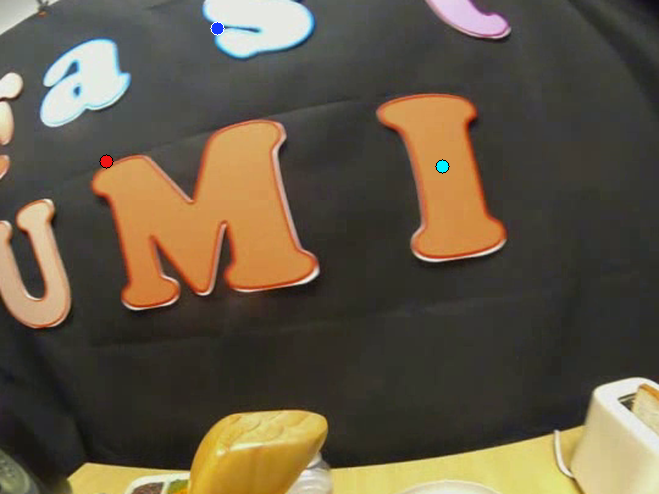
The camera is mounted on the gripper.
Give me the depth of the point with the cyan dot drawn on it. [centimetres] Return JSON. {"result_cm": 60.5}
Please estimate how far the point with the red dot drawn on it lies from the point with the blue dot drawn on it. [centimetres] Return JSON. {"result_cm": 36.7}
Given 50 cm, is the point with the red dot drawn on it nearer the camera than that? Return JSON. {"result": false}
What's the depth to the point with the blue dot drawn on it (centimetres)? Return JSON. {"result_cm": 60.9}
